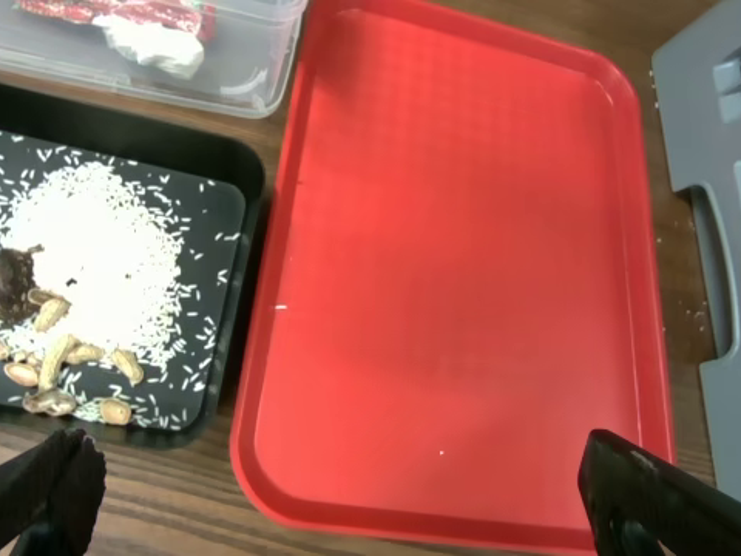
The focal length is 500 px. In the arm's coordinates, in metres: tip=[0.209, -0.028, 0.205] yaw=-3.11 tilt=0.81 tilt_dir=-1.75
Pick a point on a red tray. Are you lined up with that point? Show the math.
Red tray: pixel (456, 342)
Going straight down, the gripper lands at: (259, 453)
Offset right in the picture: about 0.129 m
Offset up in the picture: about 0.074 m
Picture right, in the arm's axes = (cos(yaw), sin(yaw)) = (cos(-3.11), sin(-3.11)) = (-1.000, -0.032)
Picture up, in the arm's axes = (-sin(yaw), cos(yaw)) = (0.032, -1.000)
Move = offset right * picture right + offset up * picture up = 0.129 * (-1.000, -0.032) + 0.074 * (0.032, -1.000) = (-0.127, -0.078) m
New position = tip + move = (0.209, -0.028) + (-0.127, -0.078) = (0.082, -0.106) m
Length of the move = sqrt((-0.127)^2 + (-0.078)^2) = 0.149 m
Lined up (within 0.02 m)? 0.149 >= 0.02, so no
